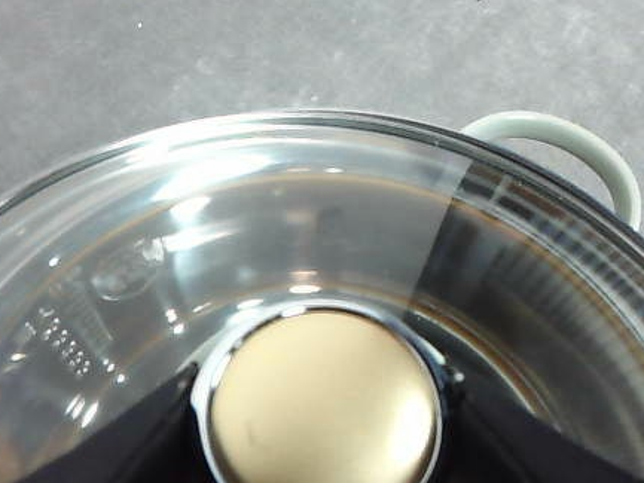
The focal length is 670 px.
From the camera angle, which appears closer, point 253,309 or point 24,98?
point 253,309

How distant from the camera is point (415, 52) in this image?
17.22 inches

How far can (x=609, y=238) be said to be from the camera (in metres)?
0.208

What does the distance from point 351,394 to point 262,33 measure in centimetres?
36.9

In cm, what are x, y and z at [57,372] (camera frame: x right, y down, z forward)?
(-8.0, 4.0, 20.4)

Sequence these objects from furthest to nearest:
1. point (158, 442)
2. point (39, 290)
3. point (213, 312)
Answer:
point (213, 312) > point (39, 290) > point (158, 442)

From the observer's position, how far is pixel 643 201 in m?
0.380

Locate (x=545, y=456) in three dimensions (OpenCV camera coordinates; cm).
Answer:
(3.0, 2.9, 9.1)

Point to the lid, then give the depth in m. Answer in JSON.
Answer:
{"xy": [283, 262], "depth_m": 0.231}

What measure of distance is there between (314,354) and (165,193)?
0.114 metres

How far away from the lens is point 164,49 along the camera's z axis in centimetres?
43.4

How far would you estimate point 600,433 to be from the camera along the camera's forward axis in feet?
0.716

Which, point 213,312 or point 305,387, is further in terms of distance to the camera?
point 213,312

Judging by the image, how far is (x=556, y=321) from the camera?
22.0 centimetres

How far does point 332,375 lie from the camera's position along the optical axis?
4.65 inches

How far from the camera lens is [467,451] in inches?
4.17

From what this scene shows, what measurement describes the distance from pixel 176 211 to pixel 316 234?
47mm

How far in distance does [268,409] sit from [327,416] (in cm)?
1.0
